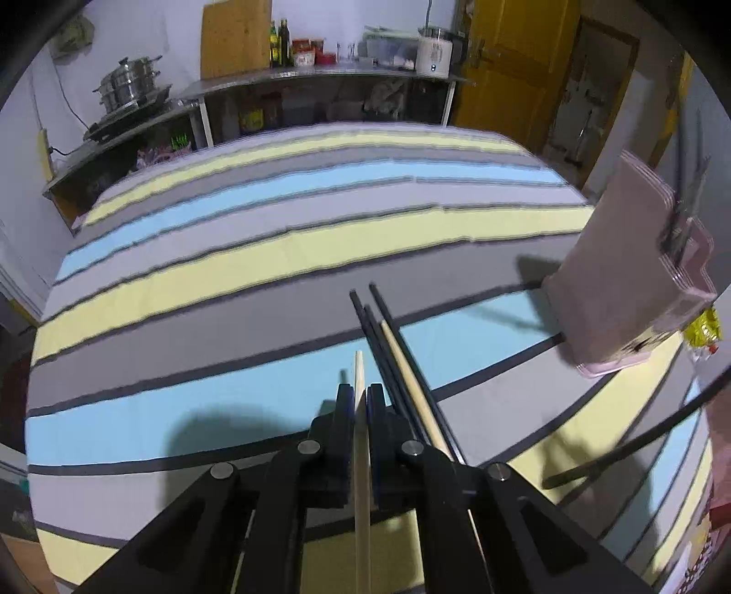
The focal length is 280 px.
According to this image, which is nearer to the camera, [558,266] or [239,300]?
[239,300]

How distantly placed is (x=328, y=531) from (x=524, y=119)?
1.955 meters

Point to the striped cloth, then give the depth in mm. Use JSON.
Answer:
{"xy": [228, 255], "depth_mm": 199}

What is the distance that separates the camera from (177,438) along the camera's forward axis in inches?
4.94

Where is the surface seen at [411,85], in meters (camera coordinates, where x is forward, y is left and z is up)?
(1.081, -0.262, 1.237)

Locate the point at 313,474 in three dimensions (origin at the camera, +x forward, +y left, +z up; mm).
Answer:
(71, 14, -44)

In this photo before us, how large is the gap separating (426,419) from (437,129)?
469 mm

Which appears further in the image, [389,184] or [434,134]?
[434,134]

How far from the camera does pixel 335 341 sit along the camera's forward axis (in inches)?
6.56

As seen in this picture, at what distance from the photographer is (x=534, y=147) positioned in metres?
1.379

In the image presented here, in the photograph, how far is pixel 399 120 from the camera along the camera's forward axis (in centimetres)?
121.5

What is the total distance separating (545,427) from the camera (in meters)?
0.141

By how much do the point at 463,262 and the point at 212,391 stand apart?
19.9 cm

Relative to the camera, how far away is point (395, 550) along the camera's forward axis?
10.6 cm

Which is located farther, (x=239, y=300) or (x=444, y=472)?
(x=239, y=300)

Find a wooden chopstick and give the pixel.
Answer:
[360, 379]

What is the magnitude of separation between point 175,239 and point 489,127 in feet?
5.363

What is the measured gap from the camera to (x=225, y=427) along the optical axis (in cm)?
13.4

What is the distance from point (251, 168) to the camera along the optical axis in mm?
274
